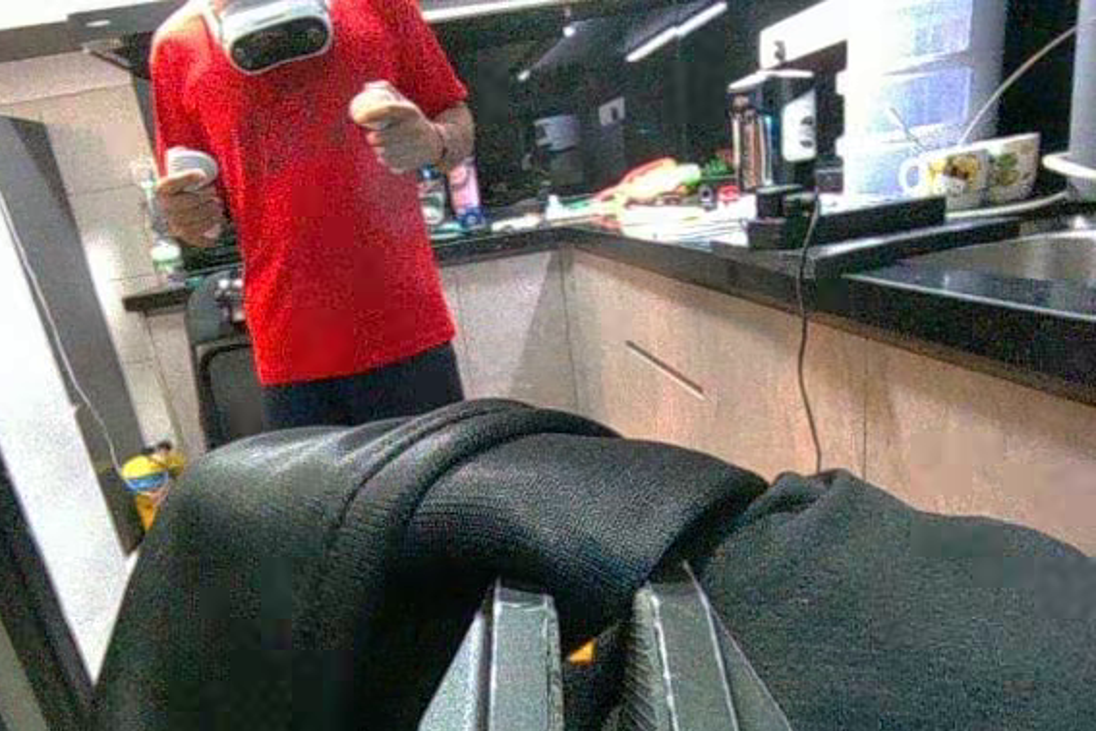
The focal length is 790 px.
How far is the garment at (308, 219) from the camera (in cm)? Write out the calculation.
Actual size ≈ 43.0 cm
Endpoints: (308, 60), (308, 380)
Size in the image = 380 − 60 = 320 px
Depth = focal length × actual size ÷ size in the image = 790 × 43.0 ÷ 320 = 106.2 cm
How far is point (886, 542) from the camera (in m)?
0.11
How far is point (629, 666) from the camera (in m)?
0.09
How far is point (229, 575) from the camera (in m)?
0.12
